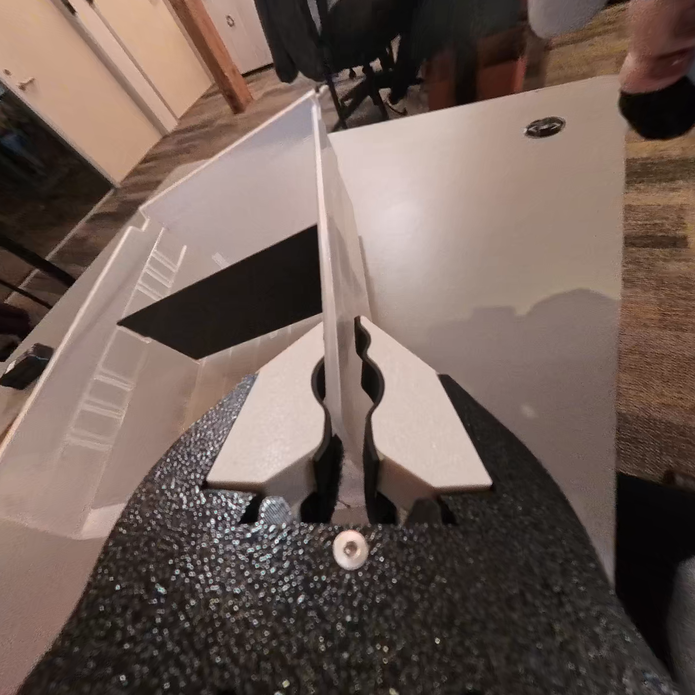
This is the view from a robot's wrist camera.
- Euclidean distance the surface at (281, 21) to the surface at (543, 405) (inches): 83.3
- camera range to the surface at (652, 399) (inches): 28.8
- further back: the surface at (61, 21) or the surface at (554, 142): surface at (61, 21)
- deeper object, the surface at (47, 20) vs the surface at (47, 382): surface at (47, 20)
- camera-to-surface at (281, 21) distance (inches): 56.5
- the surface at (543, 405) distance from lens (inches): 7.0
